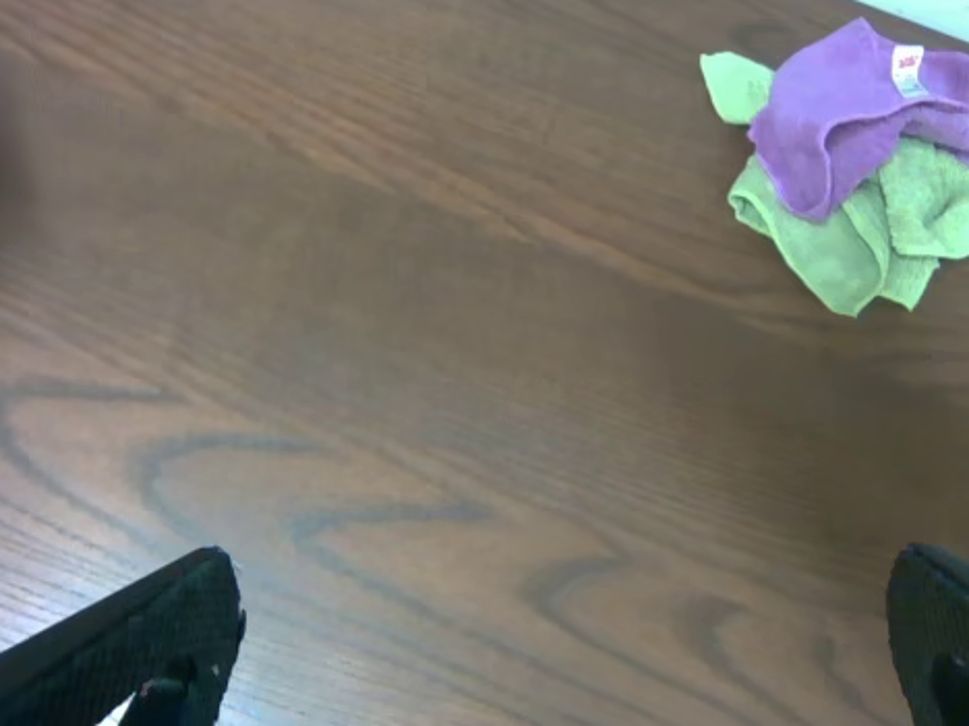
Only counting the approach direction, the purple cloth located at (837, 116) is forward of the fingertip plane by 38.2 centimetres.
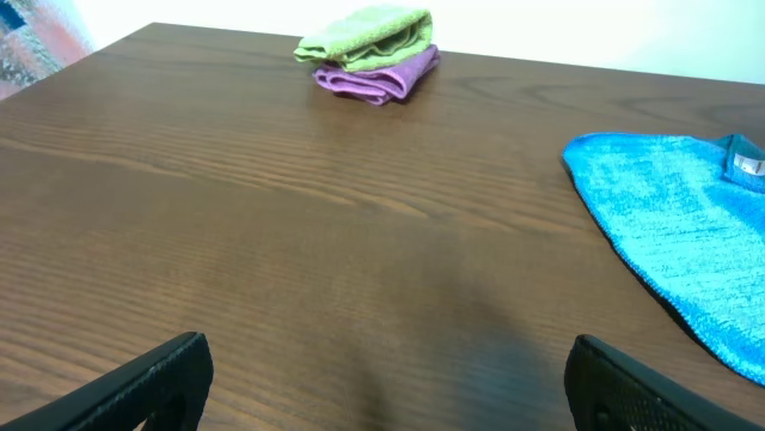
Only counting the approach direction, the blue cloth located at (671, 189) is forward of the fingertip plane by 25.0 centimetres.
